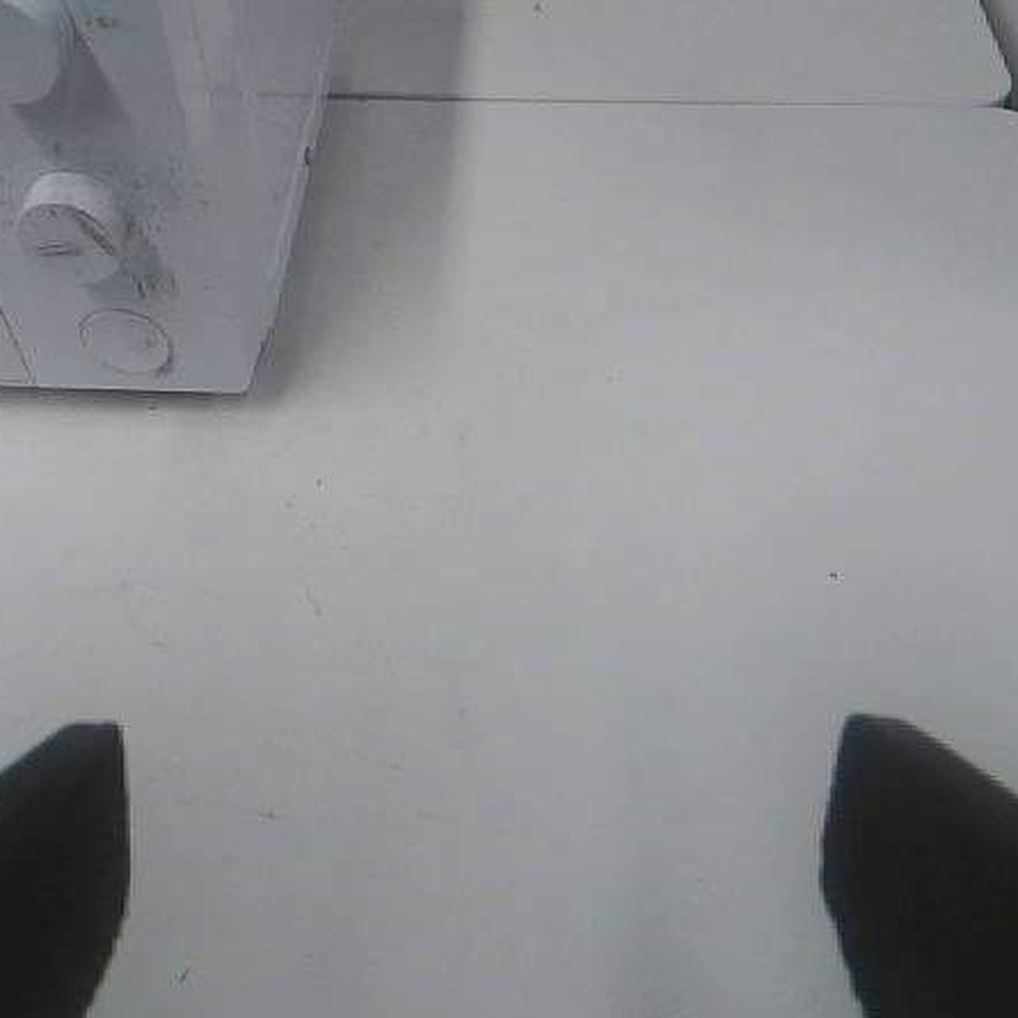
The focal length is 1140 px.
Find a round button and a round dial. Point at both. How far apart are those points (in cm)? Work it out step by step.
Round button: at (8, 46), depth ≈ 34.4 cm
Round dial: at (74, 218), depth ≈ 39.2 cm
Gap in the image plane ≈ 3.9 cm
Depth gap = 39.2 - 34.4 = 4.8 cm
Straight-line distance = √(gap in the image plane² + depth gap²) = √(3.9² + 4.8²) = 6.2 cm
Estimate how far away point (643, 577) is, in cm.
44.7
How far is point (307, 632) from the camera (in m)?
0.432
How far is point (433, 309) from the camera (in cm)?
54.0
